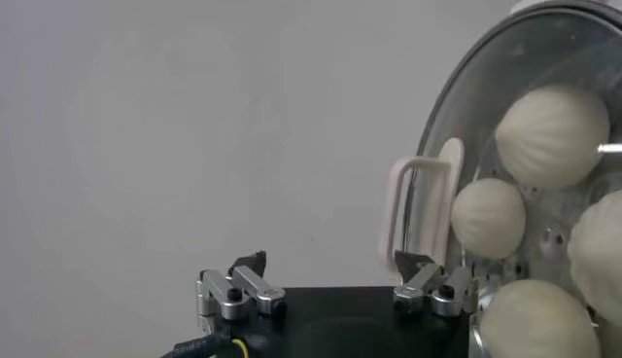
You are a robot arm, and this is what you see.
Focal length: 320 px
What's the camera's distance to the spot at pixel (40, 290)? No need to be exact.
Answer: It's about 57 centimeters away.
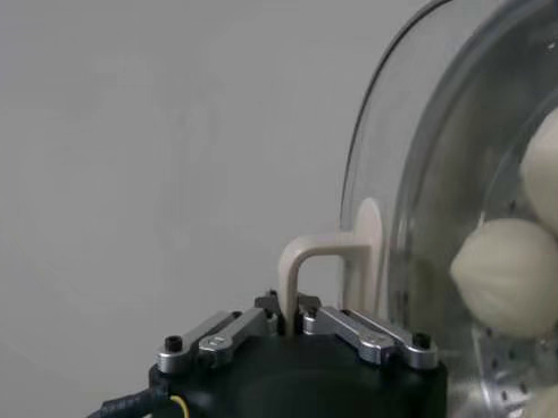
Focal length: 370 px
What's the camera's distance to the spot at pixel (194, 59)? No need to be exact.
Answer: It's about 49 centimeters away.
